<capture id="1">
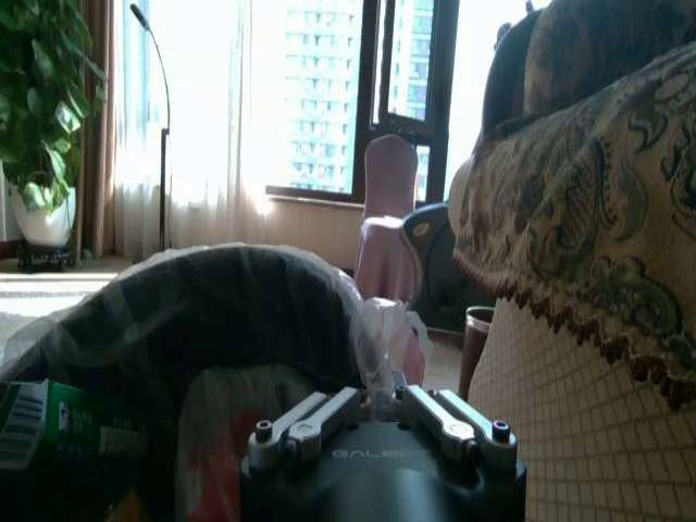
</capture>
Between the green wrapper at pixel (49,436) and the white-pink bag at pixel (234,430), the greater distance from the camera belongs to the white-pink bag.
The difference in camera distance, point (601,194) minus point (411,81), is -2.5 meters.
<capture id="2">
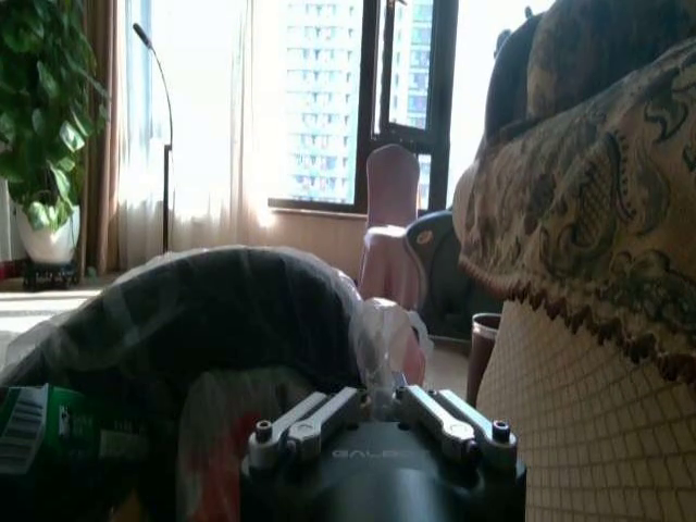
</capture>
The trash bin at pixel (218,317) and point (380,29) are 3.0 meters apart.
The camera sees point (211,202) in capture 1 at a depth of 2.8 meters.
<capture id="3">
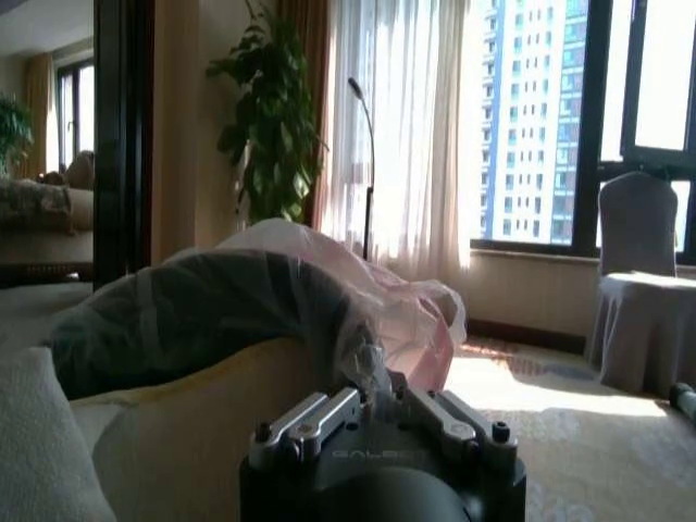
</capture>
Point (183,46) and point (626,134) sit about 3.0 meters from each other.
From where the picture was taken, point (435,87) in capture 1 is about 2.7 meters away.
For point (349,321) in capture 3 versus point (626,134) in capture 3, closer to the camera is point (349,321) in capture 3.
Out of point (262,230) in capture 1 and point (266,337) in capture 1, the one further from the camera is point (262,230) in capture 1.
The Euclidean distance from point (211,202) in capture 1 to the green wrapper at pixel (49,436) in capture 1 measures 2.8 meters.
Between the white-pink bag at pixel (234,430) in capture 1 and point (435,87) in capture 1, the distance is 2.8 meters.
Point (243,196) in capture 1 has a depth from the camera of 2.8 meters.
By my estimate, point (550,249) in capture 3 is 2.5 meters from the camera.
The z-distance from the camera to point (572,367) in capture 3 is 2.0 meters.
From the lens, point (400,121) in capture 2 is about 2.8 meters away.
